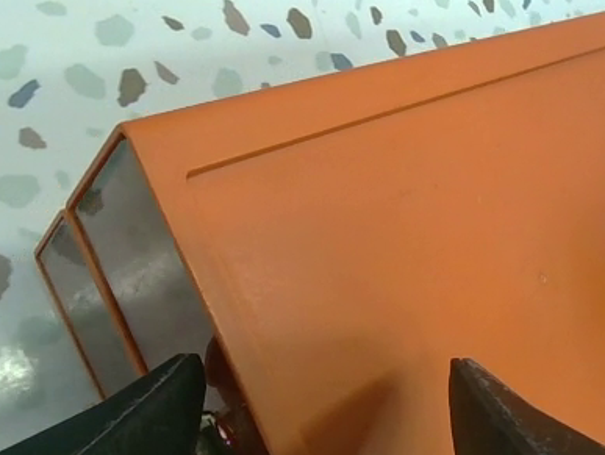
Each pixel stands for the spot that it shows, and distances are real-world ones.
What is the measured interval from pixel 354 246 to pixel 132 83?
188 mm

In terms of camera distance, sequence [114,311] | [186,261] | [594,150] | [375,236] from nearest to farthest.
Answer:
1. [186,261]
2. [375,236]
3. [114,311]
4. [594,150]

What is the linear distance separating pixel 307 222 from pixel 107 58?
191mm

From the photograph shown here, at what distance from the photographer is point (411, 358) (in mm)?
151

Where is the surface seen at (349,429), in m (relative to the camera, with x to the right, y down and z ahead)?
(0.011, 0.046, 0.137)

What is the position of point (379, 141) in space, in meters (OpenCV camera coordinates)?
(0.021, -0.023, 0.165)

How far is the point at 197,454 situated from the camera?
0.146 m

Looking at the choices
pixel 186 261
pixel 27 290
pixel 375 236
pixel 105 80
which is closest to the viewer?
pixel 186 261

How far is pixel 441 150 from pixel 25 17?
0.204 m

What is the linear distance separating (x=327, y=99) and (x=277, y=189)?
0.031 meters

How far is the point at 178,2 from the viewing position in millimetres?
321

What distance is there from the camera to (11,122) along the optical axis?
268 mm

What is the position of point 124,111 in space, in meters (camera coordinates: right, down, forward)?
(-0.081, -0.053, 0.293)

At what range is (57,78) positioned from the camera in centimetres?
28.1

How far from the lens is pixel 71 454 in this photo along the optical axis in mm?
86

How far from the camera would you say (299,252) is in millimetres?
142

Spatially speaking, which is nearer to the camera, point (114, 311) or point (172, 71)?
point (114, 311)

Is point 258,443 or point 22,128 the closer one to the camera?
point 258,443

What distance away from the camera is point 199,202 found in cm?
13.3

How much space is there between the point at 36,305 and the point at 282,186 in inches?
6.14

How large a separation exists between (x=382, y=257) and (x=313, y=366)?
0.035 metres

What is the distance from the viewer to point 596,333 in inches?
7.60

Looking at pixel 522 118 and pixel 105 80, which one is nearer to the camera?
pixel 522 118
